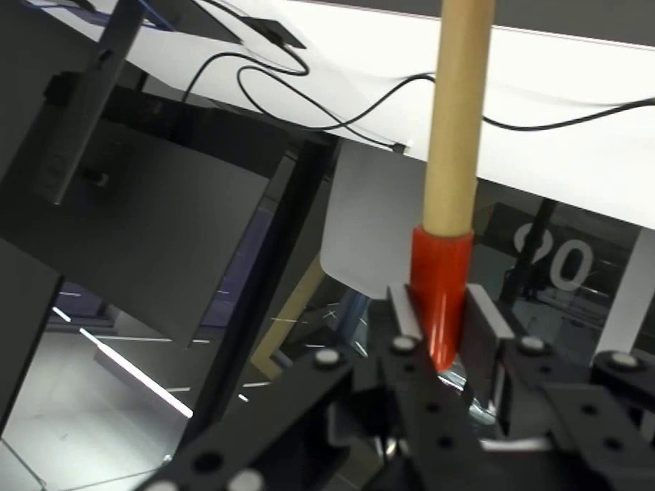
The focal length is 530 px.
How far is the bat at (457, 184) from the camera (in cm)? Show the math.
Real span ≈ 1.5 cm
Opposite edges: (425, 181), (475, 187)
Apparent span = √((475 - 425)² + (187 - 181)²) = 50 px
Distance = focal length × real span / apparent span = 530 × 1.5 / 50 = 15.9 cm
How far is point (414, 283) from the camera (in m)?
0.166
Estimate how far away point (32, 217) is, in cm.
101.5
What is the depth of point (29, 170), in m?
1.063
